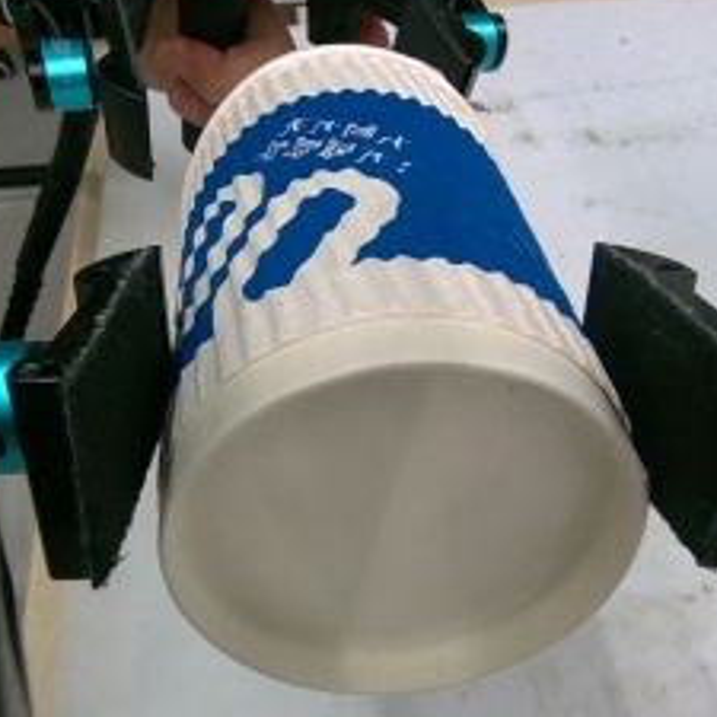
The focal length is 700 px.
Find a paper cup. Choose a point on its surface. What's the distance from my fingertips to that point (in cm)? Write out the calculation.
Where the fingertips would meet: at (377, 373), depth ≈ 11.2 cm
Paper cup: at (403, 479), depth ≈ 7.5 cm
Forward = object depth - fingertip depth = 7.5 - 11.2 = -3.7 cm
Right of the fingertips ≈ 0.0 cm
Down from the fingertips ≈ 0.9 cm
Distance = sqrt(forward^2 + right^2 + down^2) = sqrt((-3.7)^2 + 0.0^2 + 0.9^2) = 3.8 cm
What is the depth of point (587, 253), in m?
0.33
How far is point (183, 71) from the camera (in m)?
0.23
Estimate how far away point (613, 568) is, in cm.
8.4
